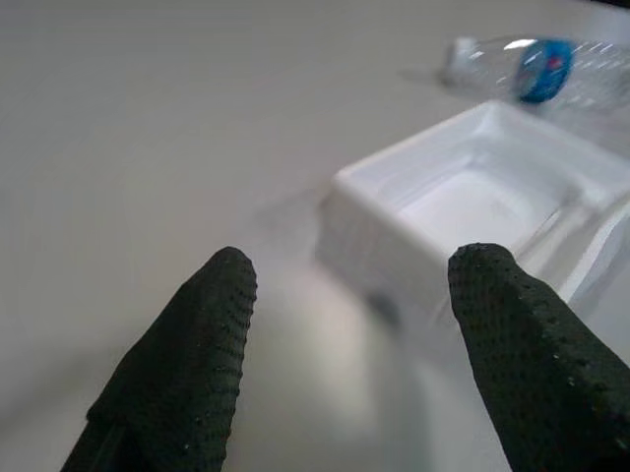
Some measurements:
Along the camera's viewing axis, pixel (535, 110) is 33.6 cm out.
The range from the camera to pixel (545, 115) is 33.0 cm.
Of pixel (177, 371) and pixel (439, 165), the camera is farther from pixel (439, 165).
The scene depth at pixel (130, 353) is 6.4 cm.
The distance separating pixel (355, 405) and pixel (439, 165) is roughly 15.5 cm.
Between pixel (545, 115) and pixel (296, 389), the distance is 31.3 cm.
